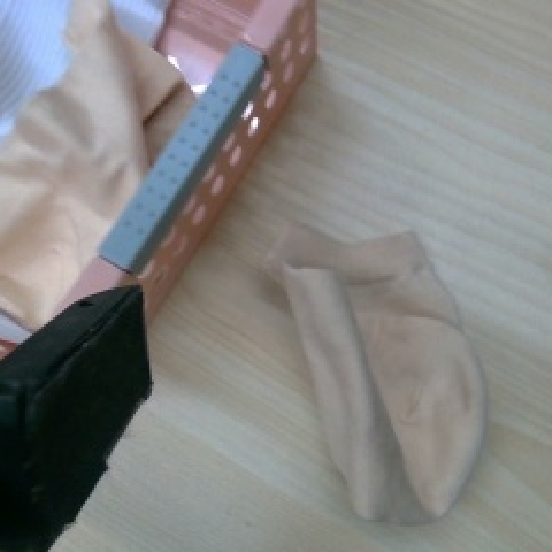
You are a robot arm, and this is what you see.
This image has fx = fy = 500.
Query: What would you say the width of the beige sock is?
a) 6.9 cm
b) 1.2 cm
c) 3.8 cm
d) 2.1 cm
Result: a
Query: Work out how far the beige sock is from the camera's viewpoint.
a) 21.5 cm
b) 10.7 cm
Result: a
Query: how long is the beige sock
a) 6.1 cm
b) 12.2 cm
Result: b
